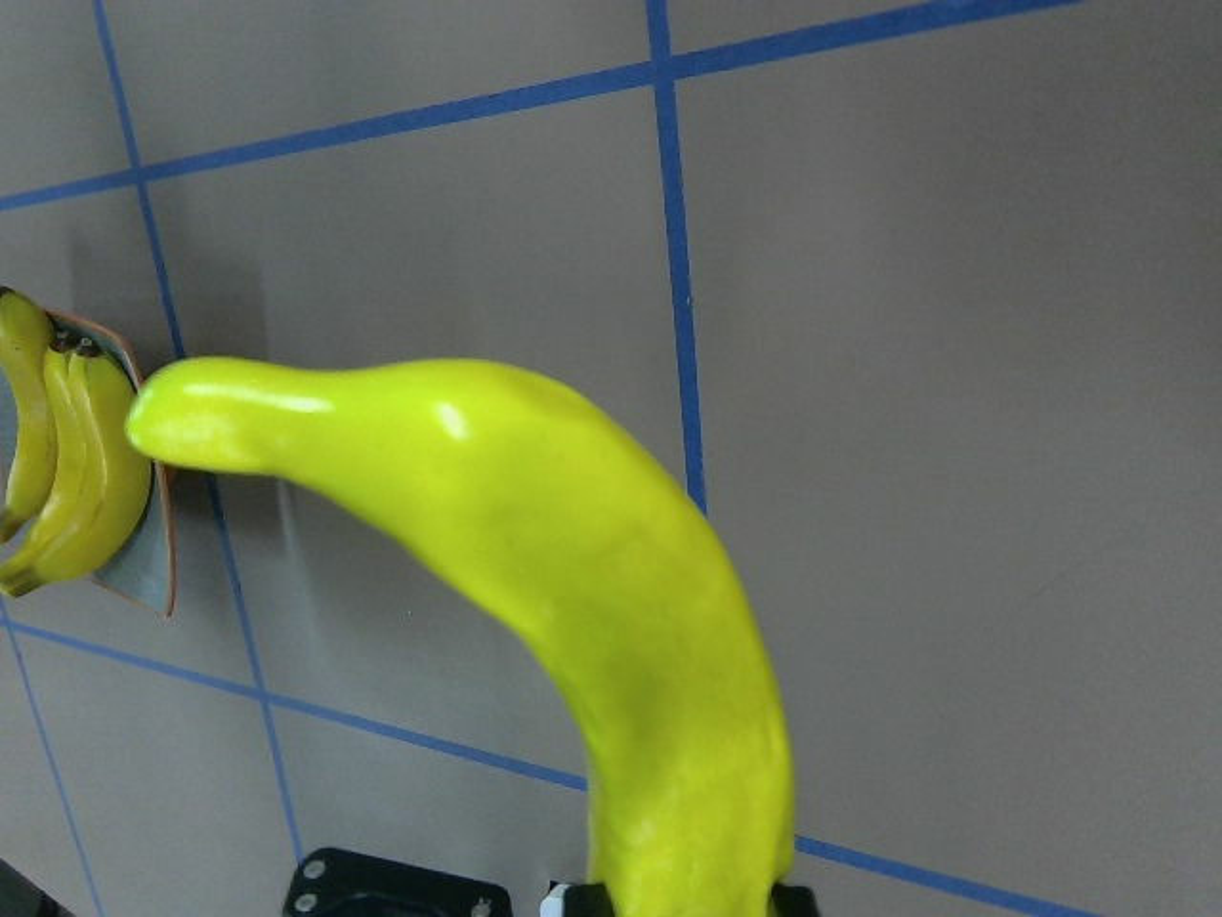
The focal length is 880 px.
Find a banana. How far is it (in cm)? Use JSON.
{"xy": [485, 467], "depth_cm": 12.0}
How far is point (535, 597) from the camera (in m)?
0.127
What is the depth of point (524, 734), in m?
0.568
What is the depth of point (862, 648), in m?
0.427
